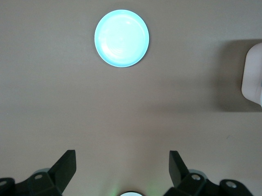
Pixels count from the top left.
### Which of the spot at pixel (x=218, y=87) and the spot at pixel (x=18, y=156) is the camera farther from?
the spot at pixel (x=18, y=156)

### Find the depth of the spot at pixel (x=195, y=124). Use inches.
24.0 in

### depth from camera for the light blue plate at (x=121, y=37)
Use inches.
21.4 in

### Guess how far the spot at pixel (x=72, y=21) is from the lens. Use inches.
21.4 in

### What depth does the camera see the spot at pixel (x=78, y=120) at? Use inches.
24.6 in

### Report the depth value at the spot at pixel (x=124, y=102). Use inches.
23.7 in

